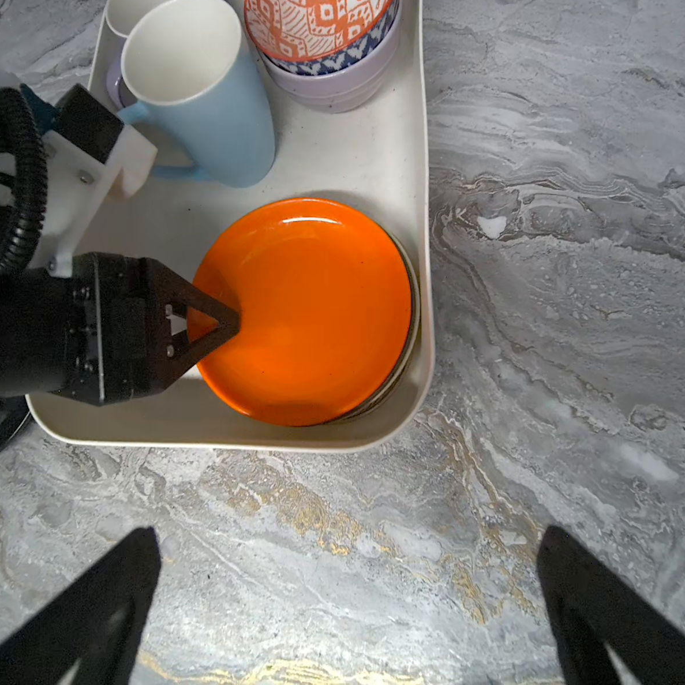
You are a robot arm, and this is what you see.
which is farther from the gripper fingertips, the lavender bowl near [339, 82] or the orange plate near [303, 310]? The lavender bowl.
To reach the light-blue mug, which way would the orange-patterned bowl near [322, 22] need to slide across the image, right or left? Left.
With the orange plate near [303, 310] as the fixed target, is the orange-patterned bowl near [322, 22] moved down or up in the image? Down.
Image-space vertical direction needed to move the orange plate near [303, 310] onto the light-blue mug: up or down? Up.
